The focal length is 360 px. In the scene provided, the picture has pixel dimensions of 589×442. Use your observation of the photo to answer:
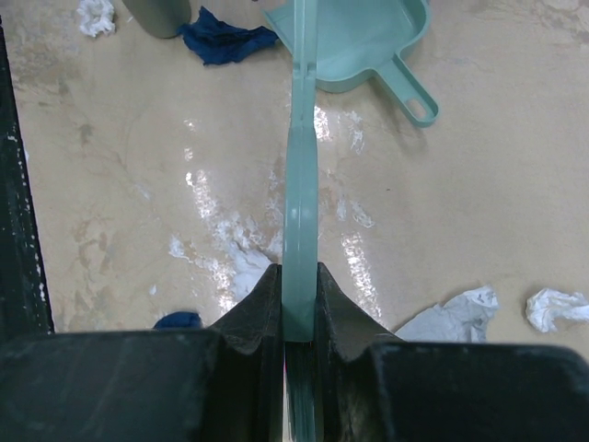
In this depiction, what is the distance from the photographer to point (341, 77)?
346mm

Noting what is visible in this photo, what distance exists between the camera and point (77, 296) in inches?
14.32

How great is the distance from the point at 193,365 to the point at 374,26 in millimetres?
416

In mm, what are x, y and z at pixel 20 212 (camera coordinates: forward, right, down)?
(374, -294, -15)

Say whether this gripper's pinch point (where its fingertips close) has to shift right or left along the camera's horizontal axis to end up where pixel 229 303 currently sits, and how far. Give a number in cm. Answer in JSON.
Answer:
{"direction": "left", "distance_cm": 6.9}

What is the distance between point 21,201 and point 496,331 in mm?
495

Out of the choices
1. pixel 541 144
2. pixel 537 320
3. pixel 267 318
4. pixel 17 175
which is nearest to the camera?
pixel 267 318

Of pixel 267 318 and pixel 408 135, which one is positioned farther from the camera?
pixel 408 135

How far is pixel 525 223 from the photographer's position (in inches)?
13.68

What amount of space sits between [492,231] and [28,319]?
1.539 feet

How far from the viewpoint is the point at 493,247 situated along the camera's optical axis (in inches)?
13.64

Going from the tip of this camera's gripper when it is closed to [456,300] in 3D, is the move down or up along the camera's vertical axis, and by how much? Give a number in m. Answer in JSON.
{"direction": "down", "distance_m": 0.050}

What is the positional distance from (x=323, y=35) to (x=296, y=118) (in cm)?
30.2

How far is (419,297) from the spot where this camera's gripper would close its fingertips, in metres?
0.232

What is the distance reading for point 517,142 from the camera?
0.357 metres

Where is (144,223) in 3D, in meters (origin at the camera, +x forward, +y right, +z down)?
(0.368, -0.160, -0.003)

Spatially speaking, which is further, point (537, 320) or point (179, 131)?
point (179, 131)

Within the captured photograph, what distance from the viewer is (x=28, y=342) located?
34 mm

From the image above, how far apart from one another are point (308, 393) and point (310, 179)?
66 millimetres

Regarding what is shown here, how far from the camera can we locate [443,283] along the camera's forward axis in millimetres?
346

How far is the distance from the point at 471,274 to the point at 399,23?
0.873 feet

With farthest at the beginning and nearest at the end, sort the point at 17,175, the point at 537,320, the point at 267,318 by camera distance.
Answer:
the point at 17,175, the point at 537,320, the point at 267,318

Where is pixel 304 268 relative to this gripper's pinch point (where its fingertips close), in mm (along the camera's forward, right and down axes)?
(-45, 2, -6)

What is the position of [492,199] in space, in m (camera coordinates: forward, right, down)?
(0.352, 0.187, -0.027)

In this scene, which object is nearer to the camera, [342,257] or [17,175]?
[342,257]

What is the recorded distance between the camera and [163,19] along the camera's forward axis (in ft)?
1.178

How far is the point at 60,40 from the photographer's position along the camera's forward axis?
395 millimetres
